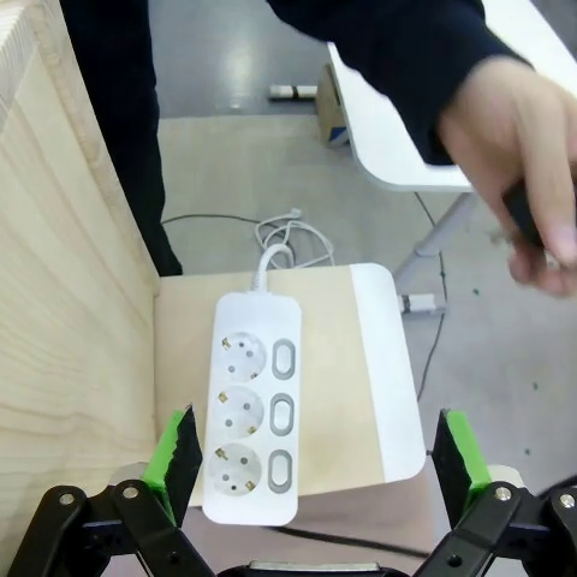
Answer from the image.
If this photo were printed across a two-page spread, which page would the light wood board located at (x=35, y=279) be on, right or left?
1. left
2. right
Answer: 1
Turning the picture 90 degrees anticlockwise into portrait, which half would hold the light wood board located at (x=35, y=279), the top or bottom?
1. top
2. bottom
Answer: 2
